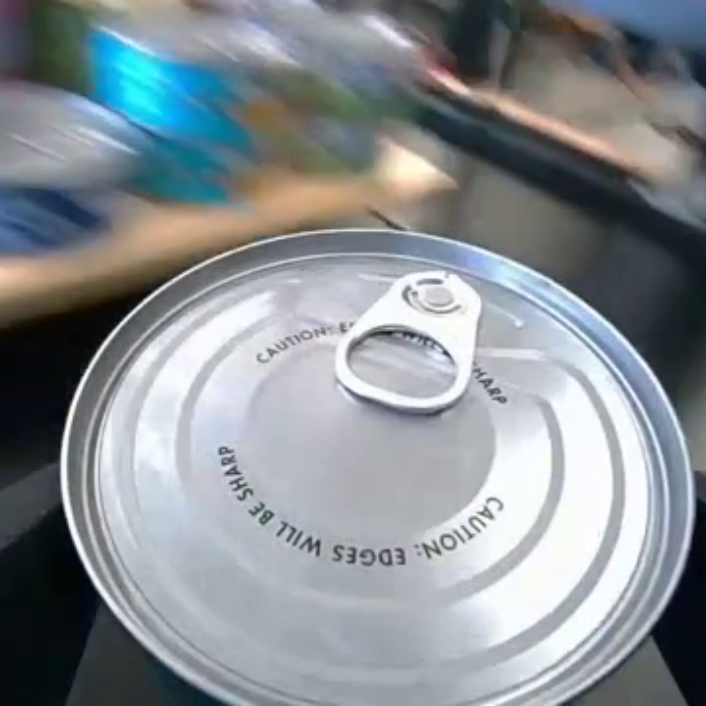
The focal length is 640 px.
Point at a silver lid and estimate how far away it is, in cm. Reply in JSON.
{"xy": [353, 550], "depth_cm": 7.3}
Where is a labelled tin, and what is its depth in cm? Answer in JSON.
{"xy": [14, 157], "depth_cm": 21.0}
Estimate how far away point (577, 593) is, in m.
0.072
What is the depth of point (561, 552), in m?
0.074
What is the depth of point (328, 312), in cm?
9.6
